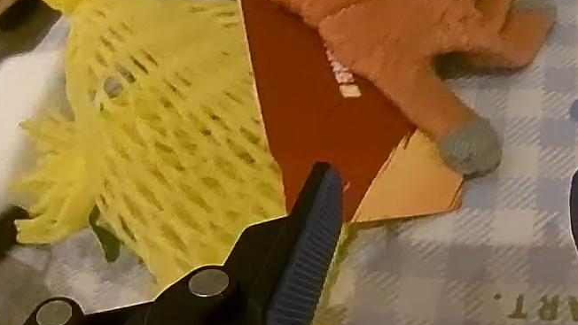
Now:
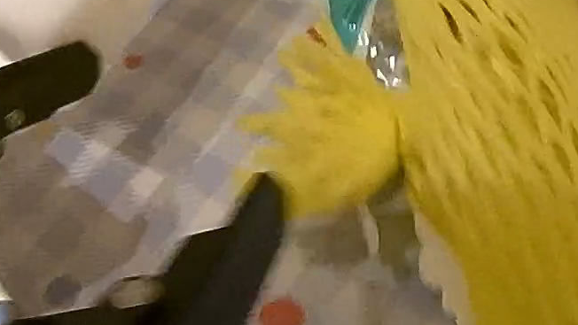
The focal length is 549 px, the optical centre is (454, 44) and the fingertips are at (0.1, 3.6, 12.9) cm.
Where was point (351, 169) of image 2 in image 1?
[65, 200]
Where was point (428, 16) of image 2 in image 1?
[77, 81]
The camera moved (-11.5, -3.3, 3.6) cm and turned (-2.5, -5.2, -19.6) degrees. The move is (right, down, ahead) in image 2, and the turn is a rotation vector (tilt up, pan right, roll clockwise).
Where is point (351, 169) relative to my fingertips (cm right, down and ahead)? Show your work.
In image 1: (65, 200)
Lens distortion: too large to triangulate
Depth: about 14.5 cm
Right of the camera = (x - centre x) * depth / focal length = (351 - 454) * 14.5 / 549 = -2.7 cm
Down from the camera = (y - centre y) * depth / focal length = (169 - 44) * 14.5 / 549 = 3.3 cm
From the fingertips = (right, down, depth) - fingertips = (-2.7, 3.3, 14.5) - (0.1, 3.6, 12.9) = (-2.8, -0.3, 1.6) cm
Would closing now pinch that exact spot? no
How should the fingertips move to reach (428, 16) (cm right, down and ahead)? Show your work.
In image 1: (77, 81)
Lens distortion: too large to triangulate
Depth: about 15.1 cm
Right of the camera = (x - centre x) * depth / focal length = (428 - 454) * 15.1 / 549 = -0.7 cm
Down from the camera = (y - centre y) * depth / focal length = (16 - 44) * 15.1 / 549 = -0.8 cm
From the fingertips = (right, down, depth) - fingertips = (-0.7, -0.8, 15.1) - (0.1, 3.6, 12.9) = (-0.8, -4.4, 2.2) cm
Would closing now pinch that exact spot? no
